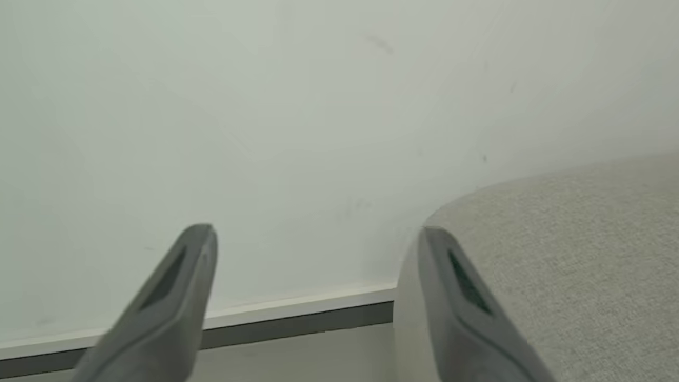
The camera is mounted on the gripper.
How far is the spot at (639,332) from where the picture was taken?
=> 27.4 centimetres
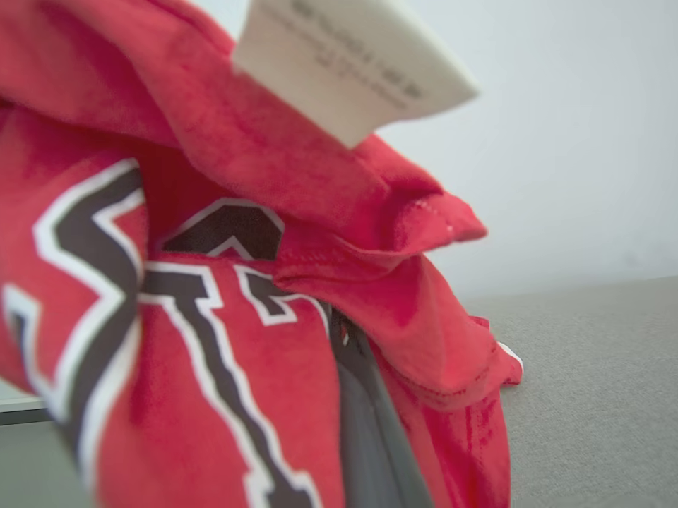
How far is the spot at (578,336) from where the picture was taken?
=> 39.6 centimetres
